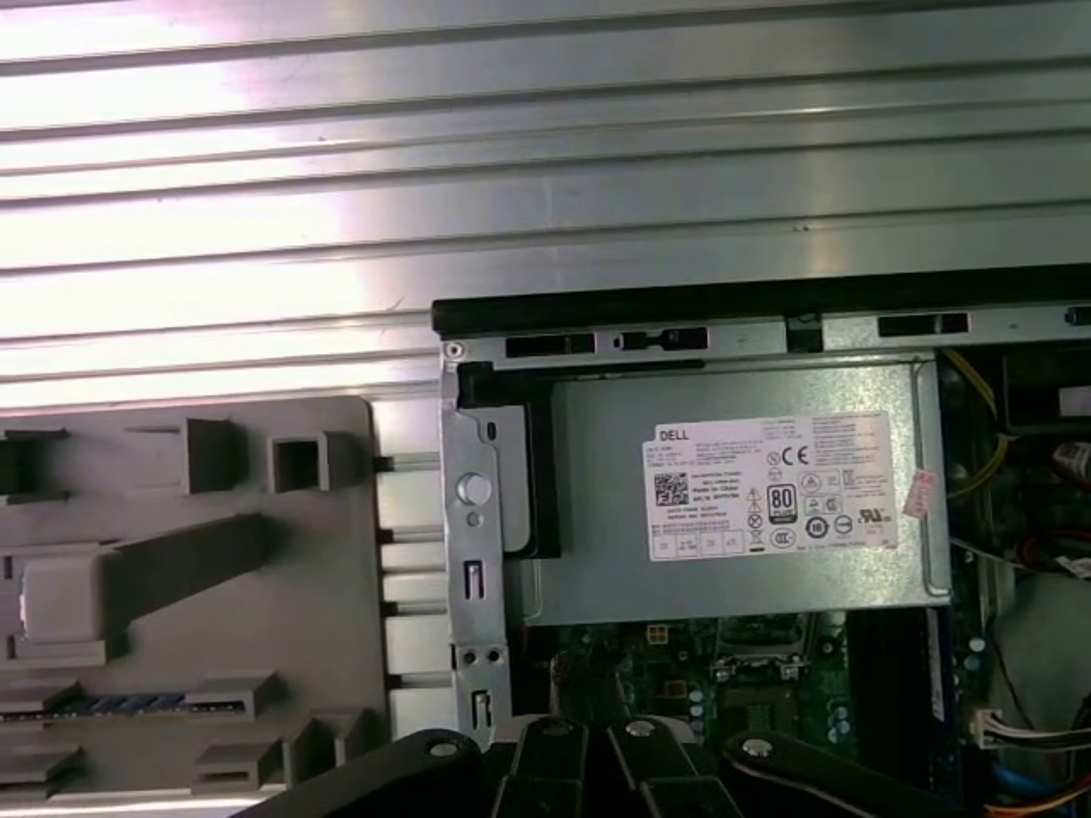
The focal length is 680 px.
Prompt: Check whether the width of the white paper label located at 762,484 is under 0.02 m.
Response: No

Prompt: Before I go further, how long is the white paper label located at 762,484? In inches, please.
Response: 3.0 in

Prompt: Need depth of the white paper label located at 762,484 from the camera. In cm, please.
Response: 21.0 cm

